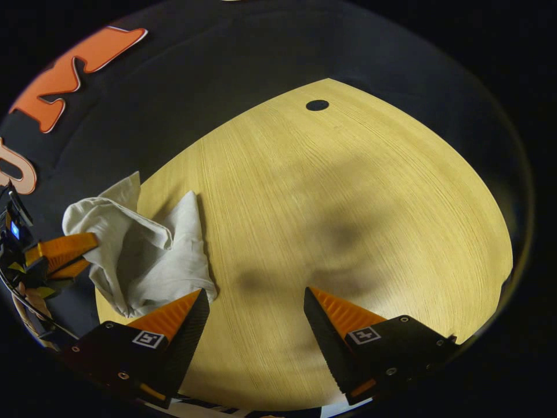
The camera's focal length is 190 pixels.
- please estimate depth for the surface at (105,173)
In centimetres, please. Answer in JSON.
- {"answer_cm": 38.2}
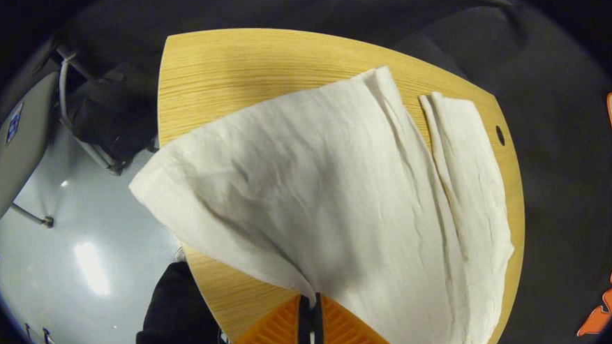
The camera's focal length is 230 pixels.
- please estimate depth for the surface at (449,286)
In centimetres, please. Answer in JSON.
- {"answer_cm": 21.6}
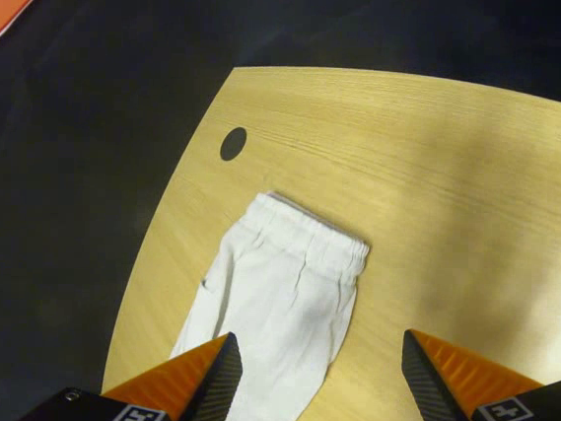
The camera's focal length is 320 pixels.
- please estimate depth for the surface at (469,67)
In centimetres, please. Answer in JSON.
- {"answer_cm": 50.3}
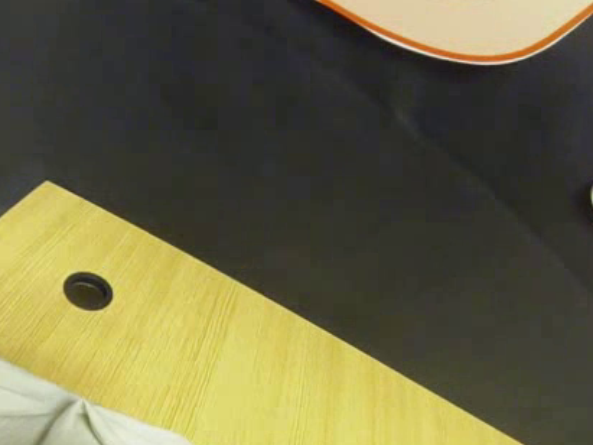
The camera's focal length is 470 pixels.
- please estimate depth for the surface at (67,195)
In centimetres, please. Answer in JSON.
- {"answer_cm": 61.9}
